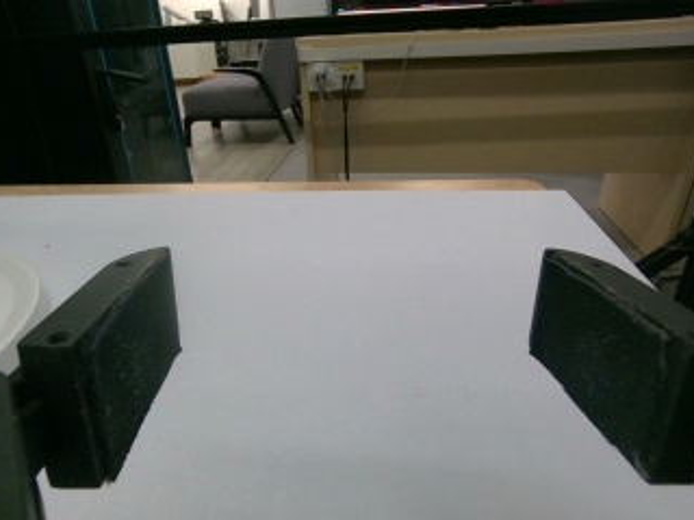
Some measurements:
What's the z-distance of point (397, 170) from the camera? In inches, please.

It's 60 inches away.

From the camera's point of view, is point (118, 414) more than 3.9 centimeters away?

Yes

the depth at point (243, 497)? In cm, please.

15 centimeters or so.

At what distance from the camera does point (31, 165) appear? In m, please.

I'd estimate 1.28 meters.

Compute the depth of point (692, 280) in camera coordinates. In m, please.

Close to 1.16 meters.

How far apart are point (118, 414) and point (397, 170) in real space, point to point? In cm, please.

About 151 centimeters apart.

